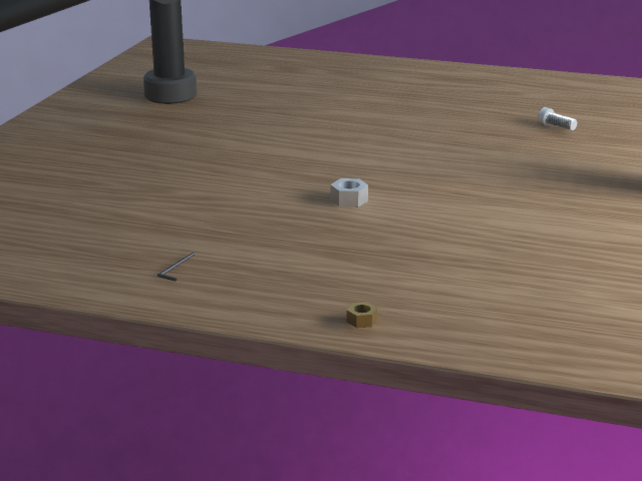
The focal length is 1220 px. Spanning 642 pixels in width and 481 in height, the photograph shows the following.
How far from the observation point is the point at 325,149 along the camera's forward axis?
160.1cm

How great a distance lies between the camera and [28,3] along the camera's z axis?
5.425ft

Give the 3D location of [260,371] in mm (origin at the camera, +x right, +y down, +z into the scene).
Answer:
(-129, 277, 2595)

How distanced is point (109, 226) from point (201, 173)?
18.3 centimetres

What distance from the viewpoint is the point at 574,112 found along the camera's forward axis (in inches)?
68.12

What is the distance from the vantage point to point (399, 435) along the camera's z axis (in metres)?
2.373

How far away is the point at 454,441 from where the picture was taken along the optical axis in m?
2.353

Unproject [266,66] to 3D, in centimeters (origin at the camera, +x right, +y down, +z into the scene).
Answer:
(-8.7, -27.6, 194.0)

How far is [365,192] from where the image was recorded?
1435mm

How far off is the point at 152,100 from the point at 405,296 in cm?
69.2

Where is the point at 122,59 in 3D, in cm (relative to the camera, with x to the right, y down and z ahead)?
(-32.0, -29.2, 197.9)

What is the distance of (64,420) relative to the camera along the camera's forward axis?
2.431 meters

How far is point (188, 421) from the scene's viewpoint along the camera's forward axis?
2424 millimetres

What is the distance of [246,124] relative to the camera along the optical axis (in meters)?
1.691

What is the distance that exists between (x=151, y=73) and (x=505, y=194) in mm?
603
